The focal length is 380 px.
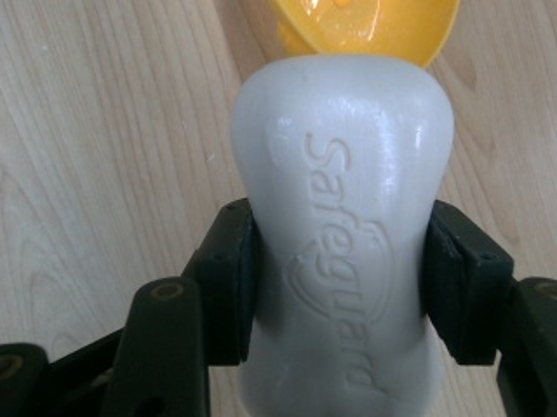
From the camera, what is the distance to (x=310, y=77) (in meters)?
0.068

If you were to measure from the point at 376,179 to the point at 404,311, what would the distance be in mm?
27

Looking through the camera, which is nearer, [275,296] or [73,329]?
[275,296]

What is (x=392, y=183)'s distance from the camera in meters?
0.067

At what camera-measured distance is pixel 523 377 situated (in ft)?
0.199

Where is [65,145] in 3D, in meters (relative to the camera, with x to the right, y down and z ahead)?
(-0.095, -0.029, 0.176)

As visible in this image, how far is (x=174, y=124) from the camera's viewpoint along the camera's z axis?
0.584 feet

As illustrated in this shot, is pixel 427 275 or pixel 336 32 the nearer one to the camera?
pixel 427 275

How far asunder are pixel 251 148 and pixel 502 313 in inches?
2.21

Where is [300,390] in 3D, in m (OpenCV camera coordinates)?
(0.004, 0.036, 0.075)

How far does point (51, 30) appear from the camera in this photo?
175 mm

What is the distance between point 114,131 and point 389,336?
15.4 centimetres

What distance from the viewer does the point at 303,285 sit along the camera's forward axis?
0.071 metres

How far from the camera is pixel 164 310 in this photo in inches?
2.51

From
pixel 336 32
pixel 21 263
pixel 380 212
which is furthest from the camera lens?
pixel 21 263

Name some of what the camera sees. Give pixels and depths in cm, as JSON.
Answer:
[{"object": "orange bowl", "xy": [373, 26], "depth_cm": 13.3}]

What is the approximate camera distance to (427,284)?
0.080 m

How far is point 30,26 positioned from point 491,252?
8.02 inches
